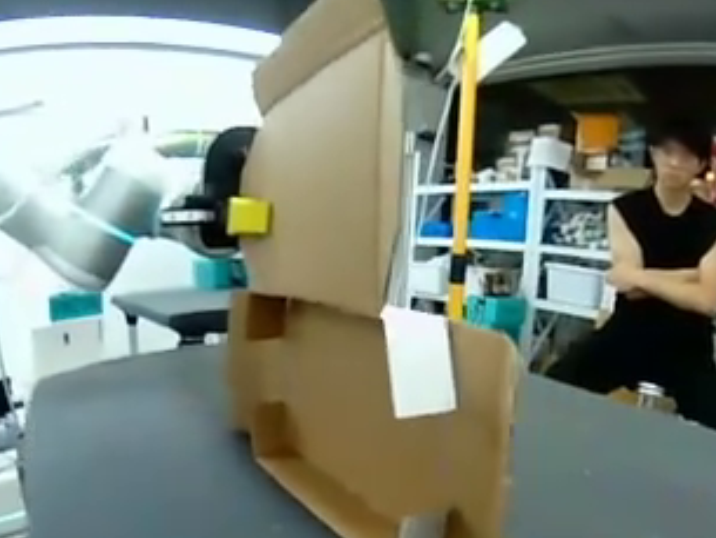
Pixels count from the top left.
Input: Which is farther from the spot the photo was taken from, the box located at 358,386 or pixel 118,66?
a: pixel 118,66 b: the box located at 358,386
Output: a: pixel 118,66
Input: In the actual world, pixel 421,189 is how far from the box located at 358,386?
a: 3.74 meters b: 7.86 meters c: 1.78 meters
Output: a: 3.74 meters
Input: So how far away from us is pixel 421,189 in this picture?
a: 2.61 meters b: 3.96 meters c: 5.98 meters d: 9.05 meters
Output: b: 3.96 meters
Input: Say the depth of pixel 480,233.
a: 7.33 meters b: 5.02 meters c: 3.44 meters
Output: c: 3.44 meters
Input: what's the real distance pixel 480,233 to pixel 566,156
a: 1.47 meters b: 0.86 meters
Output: b: 0.86 meters
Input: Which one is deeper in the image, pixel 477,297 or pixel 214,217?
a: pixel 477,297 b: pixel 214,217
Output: a: pixel 477,297
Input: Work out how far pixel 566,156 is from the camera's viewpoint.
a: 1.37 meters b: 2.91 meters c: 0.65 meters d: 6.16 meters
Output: b: 2.91 meters
